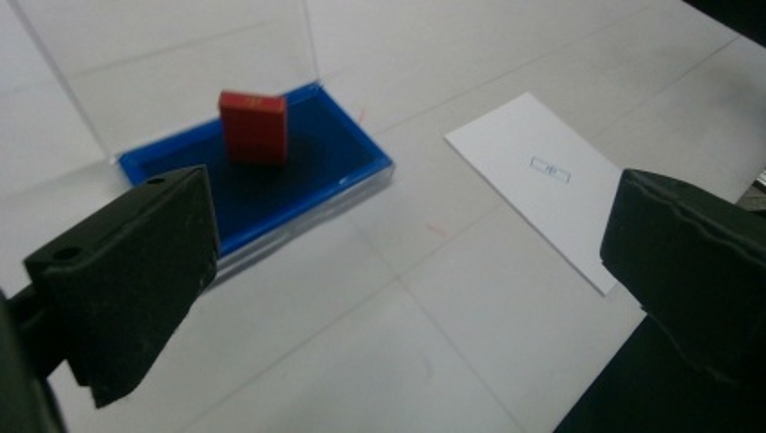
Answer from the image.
**Want the paper near 542,181 closer to the image centre? Push it from which side, right or left?**
Right.

**Would cropping away the left half of this picture keep the part of the paper near 542,181 in view?**
Yes.

